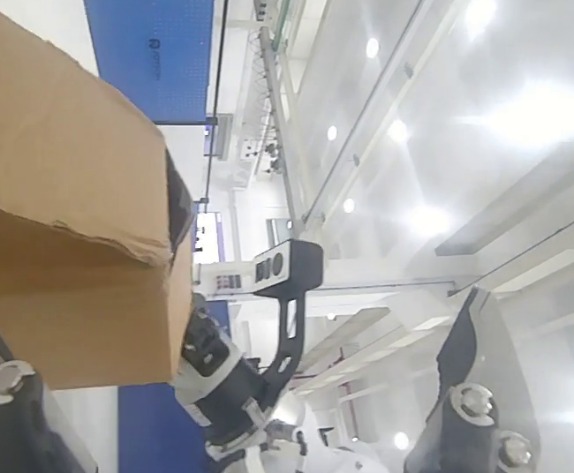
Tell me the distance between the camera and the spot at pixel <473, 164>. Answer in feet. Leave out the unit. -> 16.5
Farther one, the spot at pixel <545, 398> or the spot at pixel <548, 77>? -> spot at pixel <545, 398>
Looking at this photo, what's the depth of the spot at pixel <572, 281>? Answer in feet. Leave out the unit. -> 16.1
